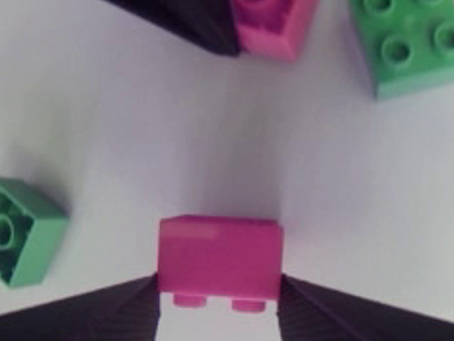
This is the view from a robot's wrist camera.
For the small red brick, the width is 2.0 cm.
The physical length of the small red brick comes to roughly 3.0 cm.
